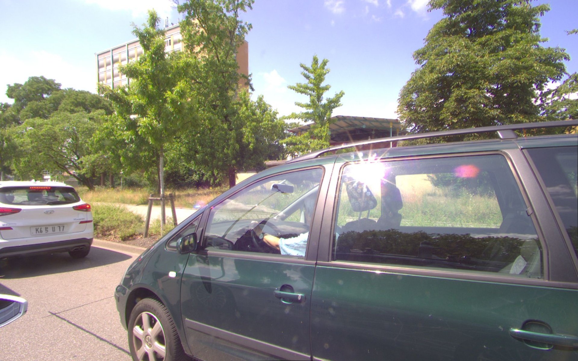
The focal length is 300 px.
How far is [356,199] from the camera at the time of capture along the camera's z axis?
5.75ft

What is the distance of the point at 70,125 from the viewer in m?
26.3

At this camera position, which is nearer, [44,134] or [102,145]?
[102,145]

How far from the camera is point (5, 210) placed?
5.06 metres

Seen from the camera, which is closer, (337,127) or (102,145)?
(102,145)

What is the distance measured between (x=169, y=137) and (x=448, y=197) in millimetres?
7857

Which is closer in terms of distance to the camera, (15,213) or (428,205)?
(428,205)

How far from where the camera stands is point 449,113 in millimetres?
12728

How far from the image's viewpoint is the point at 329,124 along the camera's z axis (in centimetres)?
1636

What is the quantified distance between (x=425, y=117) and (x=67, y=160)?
1194 inches

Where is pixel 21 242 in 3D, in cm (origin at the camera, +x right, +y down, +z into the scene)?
(-464, 93, 512)

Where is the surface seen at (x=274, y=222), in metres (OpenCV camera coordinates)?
(-0.17, 0.40, 3.30)

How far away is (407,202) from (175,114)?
270 inches

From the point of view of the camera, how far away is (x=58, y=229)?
5598 millimetres

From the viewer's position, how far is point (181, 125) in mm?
8124

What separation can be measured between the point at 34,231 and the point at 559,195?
703 centimetres

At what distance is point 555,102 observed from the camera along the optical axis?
16510 millimetres

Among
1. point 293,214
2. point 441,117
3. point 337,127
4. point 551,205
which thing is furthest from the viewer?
point 337,127

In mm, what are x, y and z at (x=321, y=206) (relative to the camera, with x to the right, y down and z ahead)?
(218, 133, 1971)

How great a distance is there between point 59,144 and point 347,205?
114 feet

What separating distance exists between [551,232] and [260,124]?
15.6 m

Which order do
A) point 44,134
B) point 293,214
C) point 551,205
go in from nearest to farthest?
point 551,205 < point 293,214 < point 44,134

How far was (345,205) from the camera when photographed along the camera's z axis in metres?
1.69
